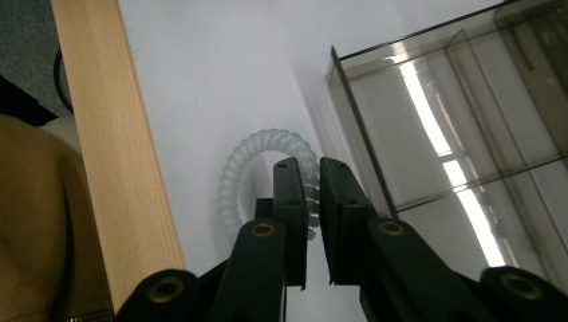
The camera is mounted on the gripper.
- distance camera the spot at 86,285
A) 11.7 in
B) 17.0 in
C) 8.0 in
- C
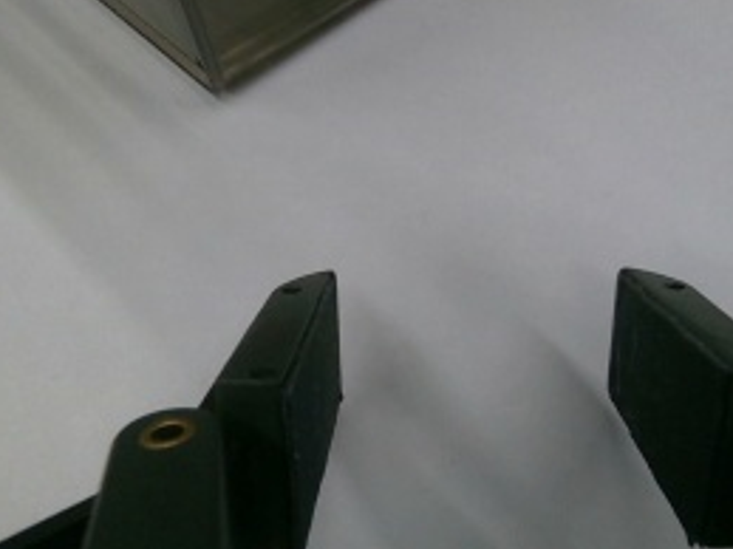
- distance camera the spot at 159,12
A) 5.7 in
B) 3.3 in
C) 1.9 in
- A
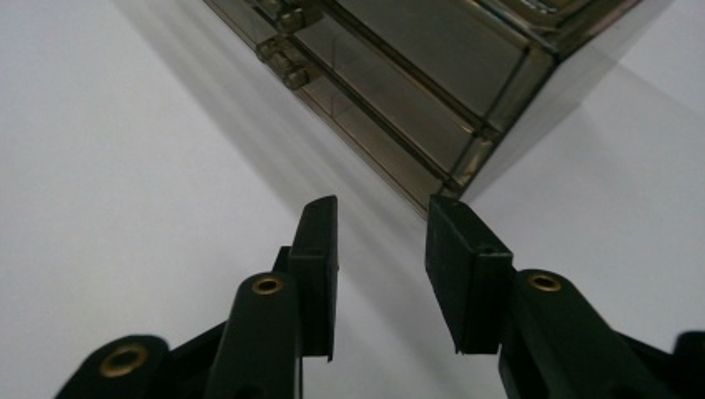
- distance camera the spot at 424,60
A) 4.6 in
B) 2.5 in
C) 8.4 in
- A
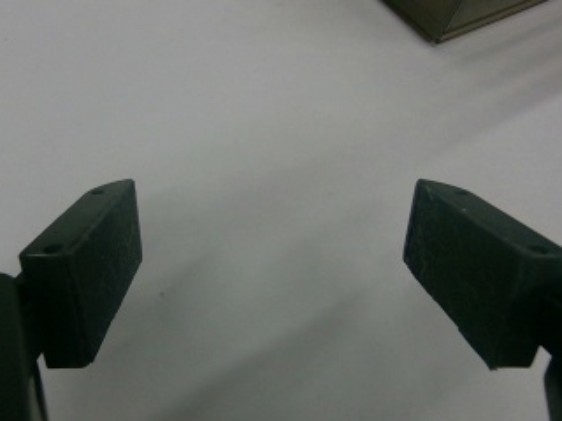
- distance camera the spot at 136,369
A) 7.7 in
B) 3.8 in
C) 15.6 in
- B
